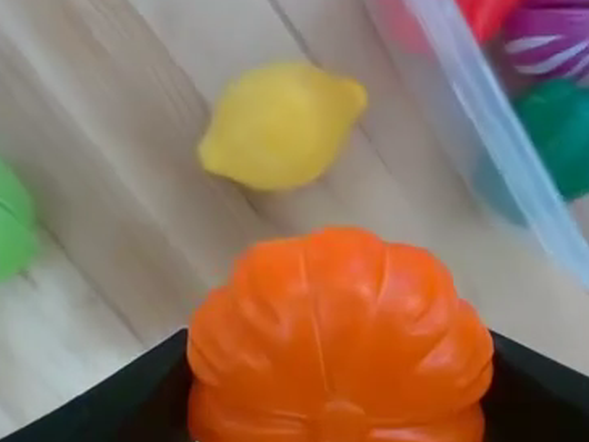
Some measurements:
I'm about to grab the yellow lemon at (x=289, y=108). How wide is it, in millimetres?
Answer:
43 mm
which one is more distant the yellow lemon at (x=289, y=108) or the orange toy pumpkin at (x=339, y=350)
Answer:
The yellow lemon
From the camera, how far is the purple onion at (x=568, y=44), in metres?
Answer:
0.185 m
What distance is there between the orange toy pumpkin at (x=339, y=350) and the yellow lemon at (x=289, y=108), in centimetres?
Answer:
11.0 cm
